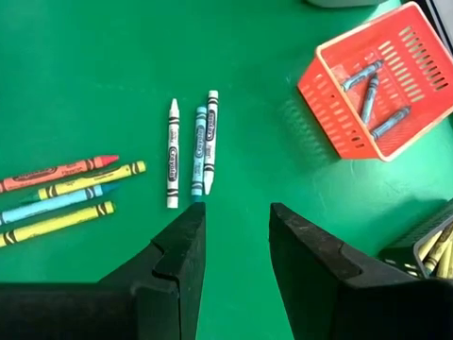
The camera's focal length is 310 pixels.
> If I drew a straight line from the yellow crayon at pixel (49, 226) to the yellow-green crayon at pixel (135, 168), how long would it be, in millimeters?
72 millimeters
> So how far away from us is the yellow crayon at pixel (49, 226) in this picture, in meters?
0.212 meters
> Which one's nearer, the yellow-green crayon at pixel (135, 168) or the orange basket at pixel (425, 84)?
the yellow-green crayon
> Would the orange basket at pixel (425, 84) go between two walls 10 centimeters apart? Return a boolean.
false
